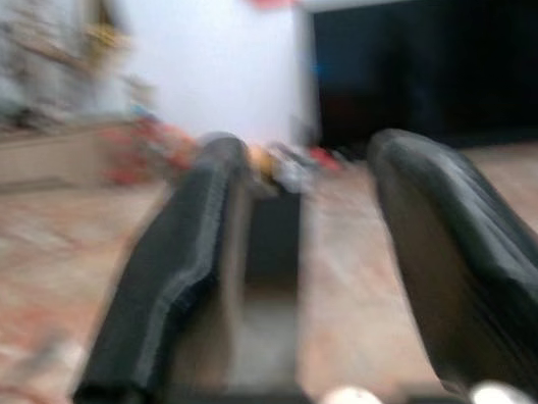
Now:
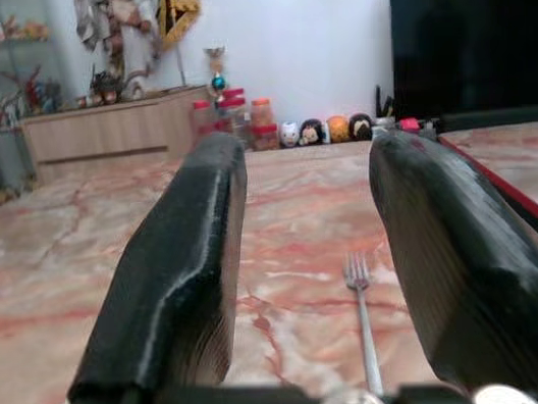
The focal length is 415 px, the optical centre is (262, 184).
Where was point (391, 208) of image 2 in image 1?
on the gripper
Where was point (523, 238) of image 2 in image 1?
on the gripper
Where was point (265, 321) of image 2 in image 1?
out of view
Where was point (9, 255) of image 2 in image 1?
out of view
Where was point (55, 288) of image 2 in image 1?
out of view
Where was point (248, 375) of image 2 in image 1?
out of view
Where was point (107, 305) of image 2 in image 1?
on the gripper
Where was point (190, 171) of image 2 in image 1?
on the gripper
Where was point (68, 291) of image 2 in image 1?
out of view
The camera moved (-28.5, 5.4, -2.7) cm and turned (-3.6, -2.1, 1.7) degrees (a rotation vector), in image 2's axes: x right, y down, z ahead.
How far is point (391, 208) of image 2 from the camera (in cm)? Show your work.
Match in image 1: it moves with the camera, so can't triangulate
Estimated depth ≈ 8.6 cm
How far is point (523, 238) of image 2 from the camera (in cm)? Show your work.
Match in image 1: it moves with the camera, so can't triangulate
Estimated depth ≈ 6.4 cm
